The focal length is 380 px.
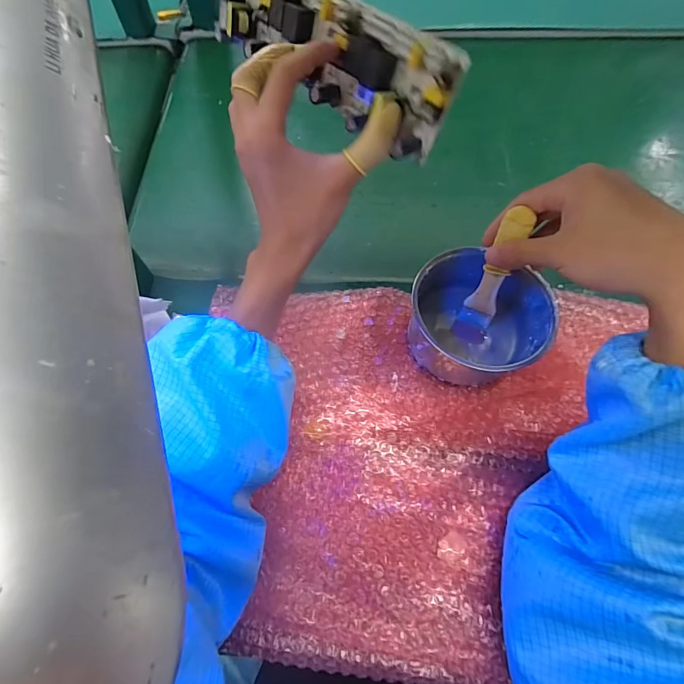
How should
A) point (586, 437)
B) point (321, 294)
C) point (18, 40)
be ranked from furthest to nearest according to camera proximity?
point (321, 294)
point (586, 437)
point (18, 40)

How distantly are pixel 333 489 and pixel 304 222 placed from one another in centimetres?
22.4

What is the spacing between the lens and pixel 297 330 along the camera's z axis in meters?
0.376

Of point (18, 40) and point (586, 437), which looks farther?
point (586, 437)

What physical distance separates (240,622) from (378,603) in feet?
0.372

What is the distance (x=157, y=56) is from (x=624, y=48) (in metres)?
0.806

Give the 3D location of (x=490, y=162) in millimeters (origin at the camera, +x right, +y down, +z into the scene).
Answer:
(191, -236, 516)

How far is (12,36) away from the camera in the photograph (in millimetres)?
126

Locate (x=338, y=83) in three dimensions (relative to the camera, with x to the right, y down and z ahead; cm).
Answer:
(-0.5, -19.2, 28.3)

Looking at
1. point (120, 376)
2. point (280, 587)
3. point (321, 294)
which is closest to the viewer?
point (120, 376)

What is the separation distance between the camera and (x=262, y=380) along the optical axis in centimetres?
25.9

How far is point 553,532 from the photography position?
29.1 cm

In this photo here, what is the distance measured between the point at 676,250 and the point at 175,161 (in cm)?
57.3

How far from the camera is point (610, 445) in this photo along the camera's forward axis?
10.09 inches

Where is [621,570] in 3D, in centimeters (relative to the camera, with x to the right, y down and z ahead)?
(17.9, 14.9, 25.9)

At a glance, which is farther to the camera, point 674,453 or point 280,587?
point 280,587

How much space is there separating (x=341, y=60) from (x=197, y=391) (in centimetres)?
24.1

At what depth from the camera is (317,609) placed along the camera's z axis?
0.298 metres

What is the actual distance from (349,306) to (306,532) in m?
0.215

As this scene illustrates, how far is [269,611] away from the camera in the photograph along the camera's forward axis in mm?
300

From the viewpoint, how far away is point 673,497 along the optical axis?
0.743ft

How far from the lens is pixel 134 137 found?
54.2 cm

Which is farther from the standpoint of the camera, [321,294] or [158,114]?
[158,114]
